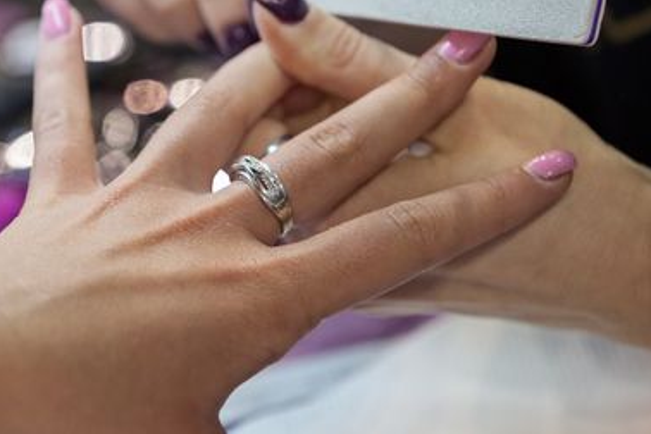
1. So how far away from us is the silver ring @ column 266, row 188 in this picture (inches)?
17
